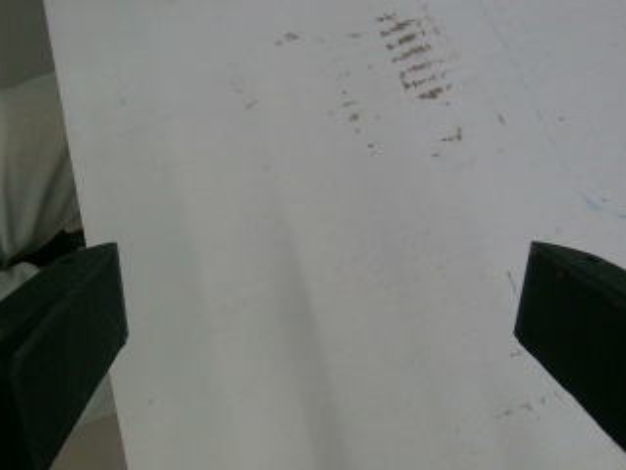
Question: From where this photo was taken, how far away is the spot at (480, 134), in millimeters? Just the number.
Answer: 283

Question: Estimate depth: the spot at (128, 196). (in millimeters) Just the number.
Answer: 260

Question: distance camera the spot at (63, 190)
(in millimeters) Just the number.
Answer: 429

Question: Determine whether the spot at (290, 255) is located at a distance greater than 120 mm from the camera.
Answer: Yes

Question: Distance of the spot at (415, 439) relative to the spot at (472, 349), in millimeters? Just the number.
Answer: 59

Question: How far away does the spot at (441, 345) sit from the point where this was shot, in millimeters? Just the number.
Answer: 249

